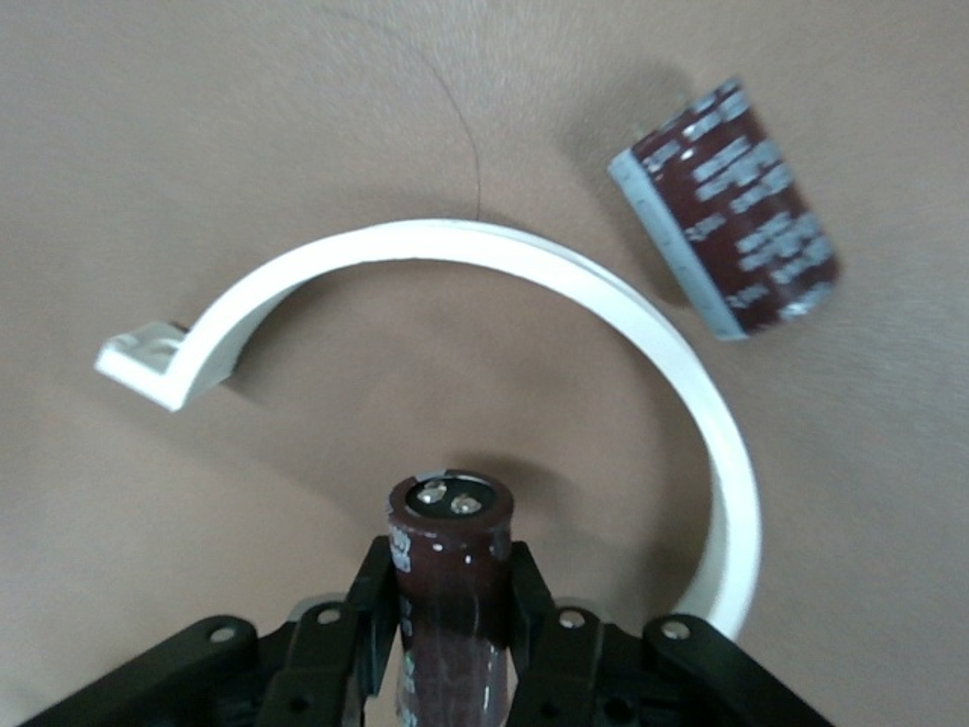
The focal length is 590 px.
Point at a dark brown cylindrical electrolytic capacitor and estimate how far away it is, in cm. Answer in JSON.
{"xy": [448, 515], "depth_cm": 12.9}
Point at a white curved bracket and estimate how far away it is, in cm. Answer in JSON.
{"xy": [170, 364], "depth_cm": 15.7}
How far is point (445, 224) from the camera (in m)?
0.146
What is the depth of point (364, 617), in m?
0.124
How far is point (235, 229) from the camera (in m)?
0.161
